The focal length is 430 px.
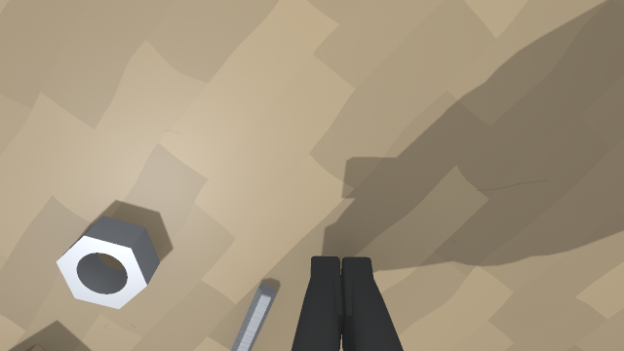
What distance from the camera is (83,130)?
136mm

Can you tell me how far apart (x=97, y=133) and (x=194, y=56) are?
0.041m

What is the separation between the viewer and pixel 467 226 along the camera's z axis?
149mm

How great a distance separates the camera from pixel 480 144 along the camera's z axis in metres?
0.138

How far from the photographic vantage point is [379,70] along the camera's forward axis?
12.8 cm

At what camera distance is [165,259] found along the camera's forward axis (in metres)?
0.154

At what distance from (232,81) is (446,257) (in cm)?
9.6

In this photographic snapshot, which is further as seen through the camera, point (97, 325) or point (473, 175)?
point (97, 325)

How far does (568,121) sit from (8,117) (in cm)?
17.6

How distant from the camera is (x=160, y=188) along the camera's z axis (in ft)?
0.471

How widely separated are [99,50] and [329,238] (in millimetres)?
94

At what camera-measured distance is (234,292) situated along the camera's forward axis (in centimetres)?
16.0

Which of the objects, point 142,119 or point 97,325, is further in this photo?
point 97,325

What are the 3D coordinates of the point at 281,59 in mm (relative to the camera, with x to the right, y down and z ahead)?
(-9, -34, 127)

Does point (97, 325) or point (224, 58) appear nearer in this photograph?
point (224, 58)

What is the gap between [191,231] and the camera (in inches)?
5.90

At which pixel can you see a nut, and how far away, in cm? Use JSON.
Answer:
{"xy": [105, 278], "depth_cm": 15.0}

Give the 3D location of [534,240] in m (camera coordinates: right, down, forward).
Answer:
(0.079, 0.023, 0.151)
